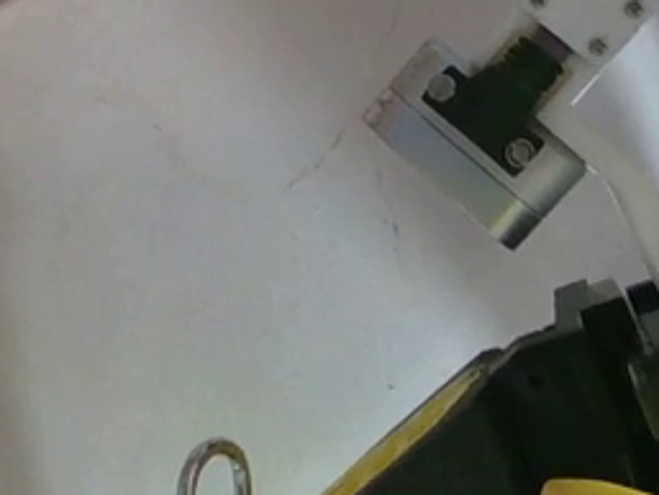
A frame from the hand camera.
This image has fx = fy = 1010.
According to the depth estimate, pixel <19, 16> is 22.3 centimetres from the camera.
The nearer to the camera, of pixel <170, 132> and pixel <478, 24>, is pixel <170, 132>.
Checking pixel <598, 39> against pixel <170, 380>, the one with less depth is pixel <598, 39>.
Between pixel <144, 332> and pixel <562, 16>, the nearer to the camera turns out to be pixel <562, 16>.
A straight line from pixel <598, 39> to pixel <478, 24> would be 16.2 centimetres long.
